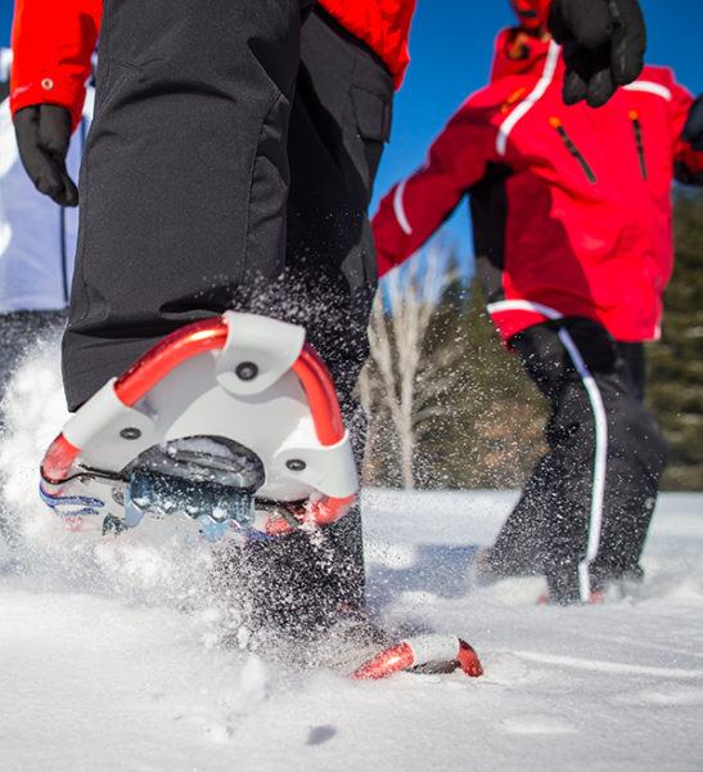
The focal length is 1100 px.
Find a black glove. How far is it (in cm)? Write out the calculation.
Location: (46, 149)
Endpoints: (35, 104), (61, 205)
Size in the image = √((61 − 35)² + (205 − 104)²) = 104 px
Actual size ≈ 17.9 cm
Depth = focal length × actual size ÷ size in the image = 1100 × 17.9 ÷ 104 = 189.3 cm
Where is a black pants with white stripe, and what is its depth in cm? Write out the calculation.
Location: (585, 465)
Endpoints: (575, 601), (595, 323)
Size in the image = √((595 − 575)² + (601 − 323)²) = 279 px
Actual size ≈ 64.8 cm
Depth = focal length × actual size ÷ size in the image = 1100 × 64.8 ÷ 279 = 255.5 cm
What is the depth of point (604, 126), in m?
2.815
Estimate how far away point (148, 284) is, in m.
1.475
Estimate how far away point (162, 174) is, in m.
1.500
